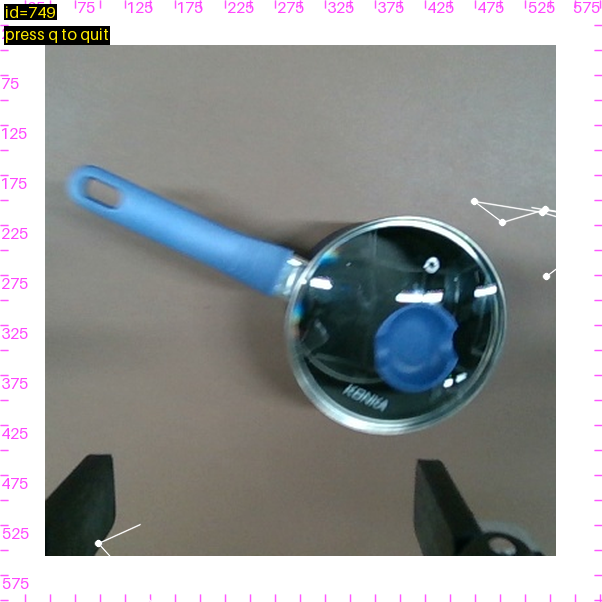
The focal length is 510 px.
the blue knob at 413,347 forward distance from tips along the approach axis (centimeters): 18
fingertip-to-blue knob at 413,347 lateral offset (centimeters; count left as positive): -9
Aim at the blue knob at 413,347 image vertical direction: up
